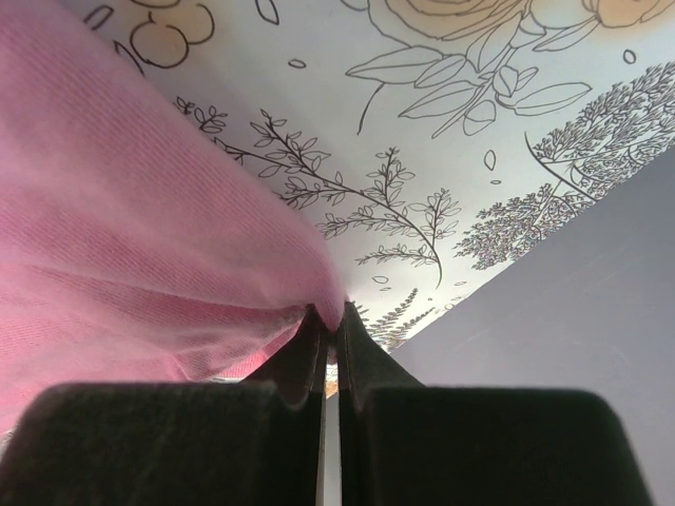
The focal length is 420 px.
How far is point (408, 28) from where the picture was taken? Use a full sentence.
Relative to the camera, point (408, 28) sits at a depth of 0.074 m.
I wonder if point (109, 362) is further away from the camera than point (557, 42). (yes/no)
Yes.
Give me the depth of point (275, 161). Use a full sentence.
The distance between the lens and point (275, 161) is 0.092 m.
